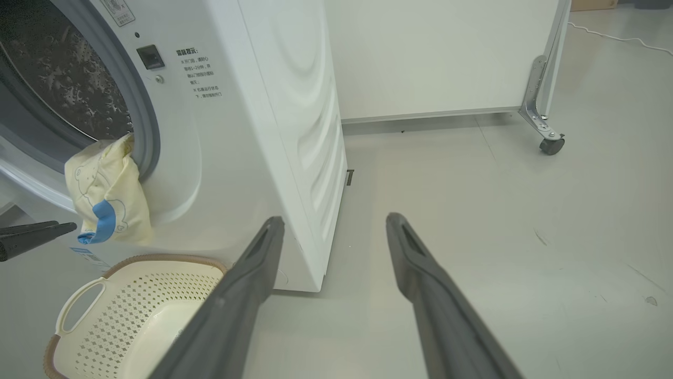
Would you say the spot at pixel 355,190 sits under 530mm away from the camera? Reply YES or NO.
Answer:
NO
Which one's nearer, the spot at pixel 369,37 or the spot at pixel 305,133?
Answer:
the spot at pixel 305,133
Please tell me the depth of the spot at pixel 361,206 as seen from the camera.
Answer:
724mm
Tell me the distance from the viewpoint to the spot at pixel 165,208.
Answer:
433mm
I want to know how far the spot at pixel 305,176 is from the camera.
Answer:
433mm
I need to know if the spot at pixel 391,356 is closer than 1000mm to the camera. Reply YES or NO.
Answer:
YES
